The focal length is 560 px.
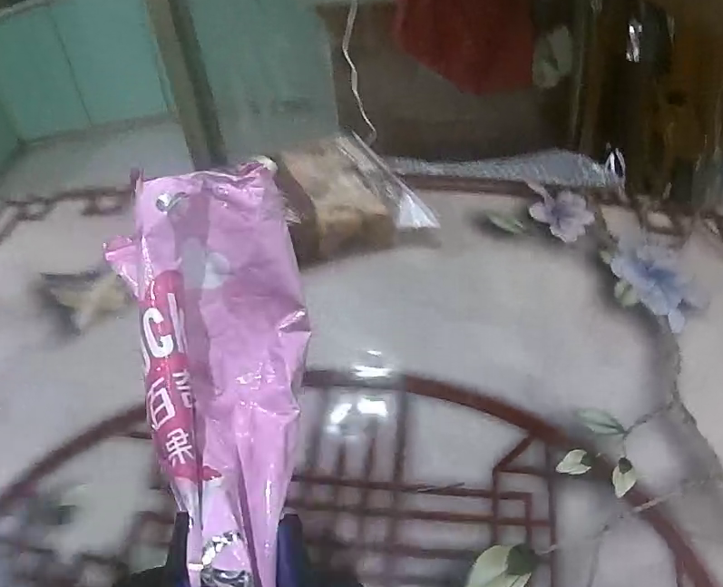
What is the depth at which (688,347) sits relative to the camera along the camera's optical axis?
31.5 cm

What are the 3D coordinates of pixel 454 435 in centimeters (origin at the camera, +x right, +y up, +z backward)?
(4.8, -6.9, -27.1)

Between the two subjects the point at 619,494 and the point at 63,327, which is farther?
the point at 63,327

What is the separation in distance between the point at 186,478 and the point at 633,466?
0.759 feet

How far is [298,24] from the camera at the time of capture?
32.94 inches

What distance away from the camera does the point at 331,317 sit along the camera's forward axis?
0.334m

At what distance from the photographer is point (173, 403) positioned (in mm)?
127

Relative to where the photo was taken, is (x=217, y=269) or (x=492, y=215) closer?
(x=217, y=269)

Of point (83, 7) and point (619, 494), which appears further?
point (83, 7)

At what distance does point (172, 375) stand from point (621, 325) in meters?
0.290

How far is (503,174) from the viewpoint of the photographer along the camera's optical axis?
828 millimetres

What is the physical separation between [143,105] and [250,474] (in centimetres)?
255.4

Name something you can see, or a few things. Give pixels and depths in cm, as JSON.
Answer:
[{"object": "pink foil wrapper", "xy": [222, 366], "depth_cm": 13.8}]

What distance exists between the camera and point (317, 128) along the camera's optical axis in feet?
3.304

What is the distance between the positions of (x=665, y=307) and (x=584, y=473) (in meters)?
0.152

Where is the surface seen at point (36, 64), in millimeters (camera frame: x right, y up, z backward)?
(-1388, 1129, -2101)

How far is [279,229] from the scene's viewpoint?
0.470 feet

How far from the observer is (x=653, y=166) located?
0.651m
